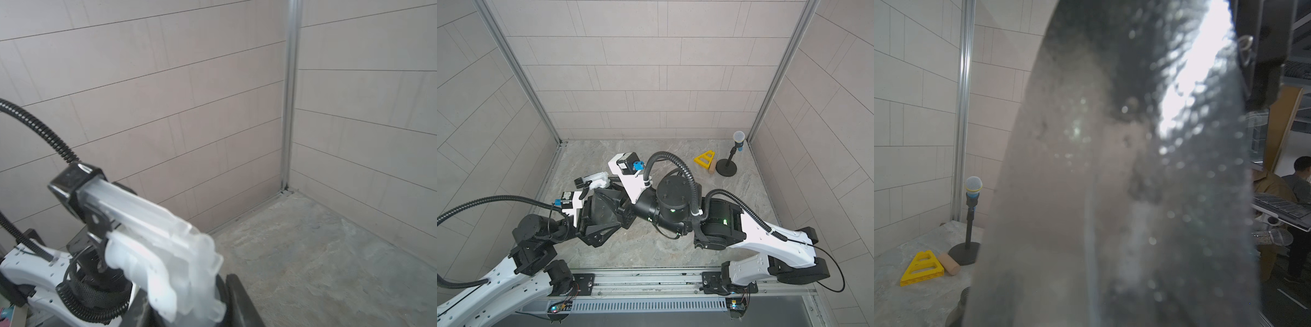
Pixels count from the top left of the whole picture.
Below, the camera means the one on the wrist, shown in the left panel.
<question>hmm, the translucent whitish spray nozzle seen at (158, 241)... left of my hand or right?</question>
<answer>Left.</answer>
